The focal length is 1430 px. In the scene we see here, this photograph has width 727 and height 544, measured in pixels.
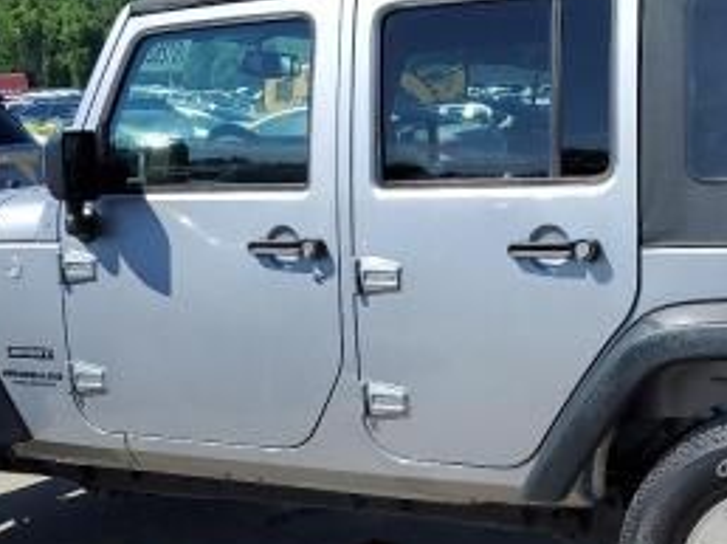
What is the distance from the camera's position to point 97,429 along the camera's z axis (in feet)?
15.2

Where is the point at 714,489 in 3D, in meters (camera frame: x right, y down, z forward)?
(0.86, 0.53, 3.44)

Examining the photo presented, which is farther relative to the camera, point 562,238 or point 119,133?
point 119,133

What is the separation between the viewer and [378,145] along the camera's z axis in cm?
400

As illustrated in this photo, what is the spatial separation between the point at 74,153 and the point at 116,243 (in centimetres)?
31

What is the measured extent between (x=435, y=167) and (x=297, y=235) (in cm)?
46

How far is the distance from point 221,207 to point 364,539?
1.69 m

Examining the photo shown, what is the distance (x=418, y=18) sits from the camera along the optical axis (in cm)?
398

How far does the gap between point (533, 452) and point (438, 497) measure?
0.37 m

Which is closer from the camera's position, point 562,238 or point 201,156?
point 562,238

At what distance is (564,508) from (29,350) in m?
1.88

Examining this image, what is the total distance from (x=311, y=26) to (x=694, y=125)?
1.20m

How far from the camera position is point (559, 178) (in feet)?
12.2

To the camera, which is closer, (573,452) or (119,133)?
(573,452)

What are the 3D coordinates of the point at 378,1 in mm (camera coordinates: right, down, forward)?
(47, -747, 4034)

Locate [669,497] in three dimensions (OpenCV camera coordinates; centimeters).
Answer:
(76, 56, 348)

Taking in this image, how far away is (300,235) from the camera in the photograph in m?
4.12

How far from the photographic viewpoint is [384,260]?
3966 mm

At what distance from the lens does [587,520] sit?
3935 mm

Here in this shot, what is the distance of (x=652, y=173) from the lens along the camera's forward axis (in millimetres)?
3560

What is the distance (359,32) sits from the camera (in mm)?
4054
